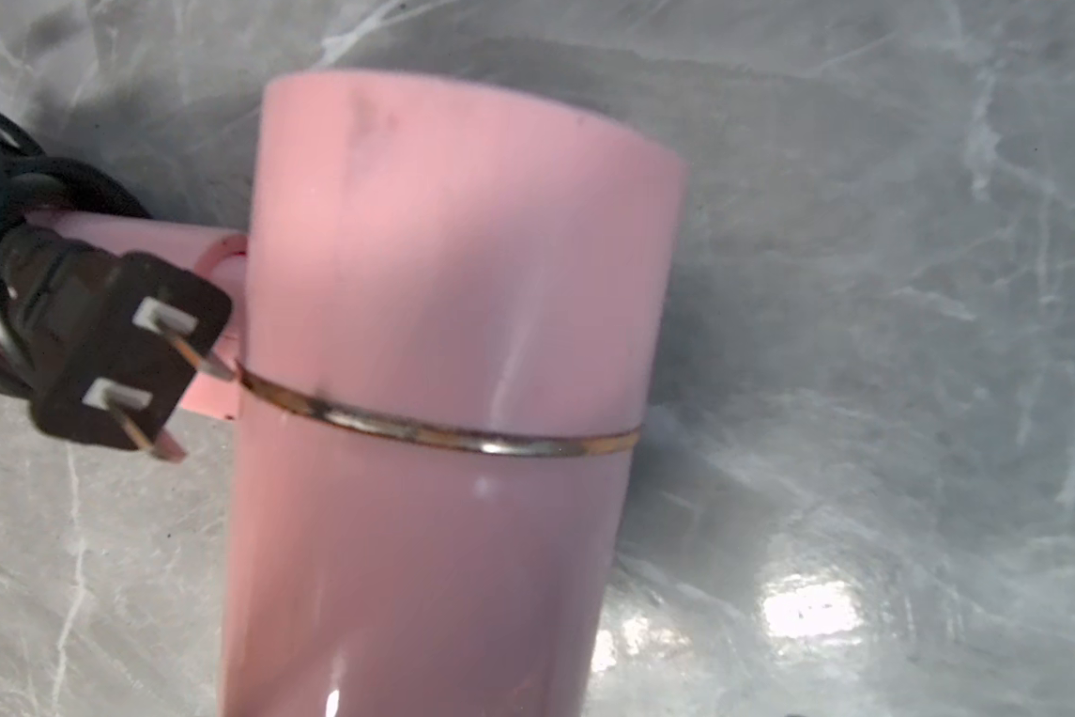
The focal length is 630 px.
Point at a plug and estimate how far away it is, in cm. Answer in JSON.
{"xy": [115, 320], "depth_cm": 8.7}
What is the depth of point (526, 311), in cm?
7.7
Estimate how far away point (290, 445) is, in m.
0.082
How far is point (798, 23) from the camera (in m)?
0.125
